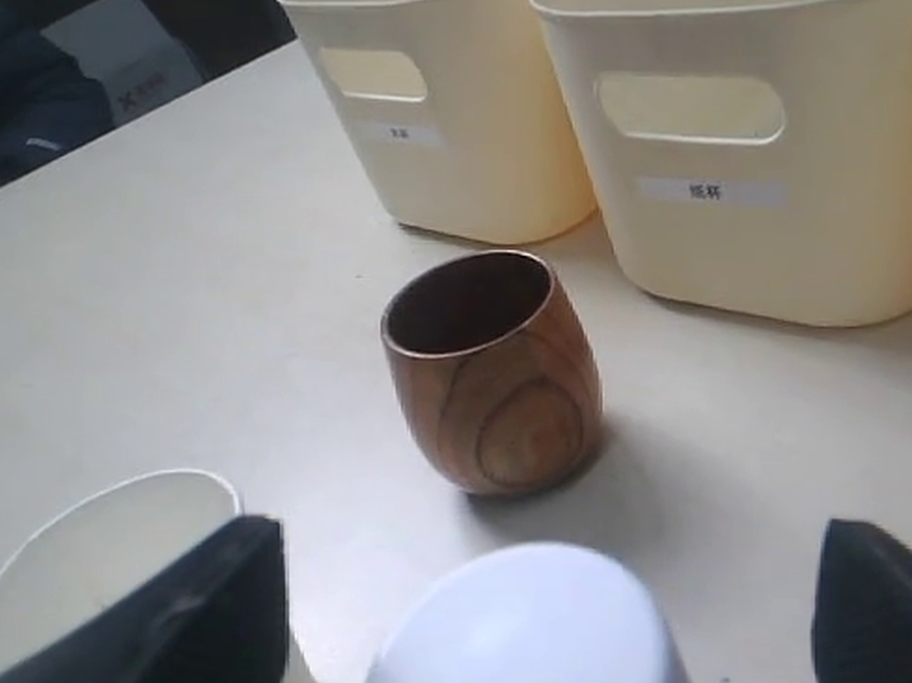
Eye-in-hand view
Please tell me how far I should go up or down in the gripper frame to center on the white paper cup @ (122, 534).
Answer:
down: 8.4 cm
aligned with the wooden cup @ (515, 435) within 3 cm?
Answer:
no
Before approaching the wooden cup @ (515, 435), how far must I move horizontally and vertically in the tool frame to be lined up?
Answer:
left: 1.3 cm / down: 7.2 cm
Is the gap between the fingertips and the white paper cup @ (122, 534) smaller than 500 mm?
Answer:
yes
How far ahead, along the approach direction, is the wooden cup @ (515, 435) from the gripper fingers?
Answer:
about 18.5 cm
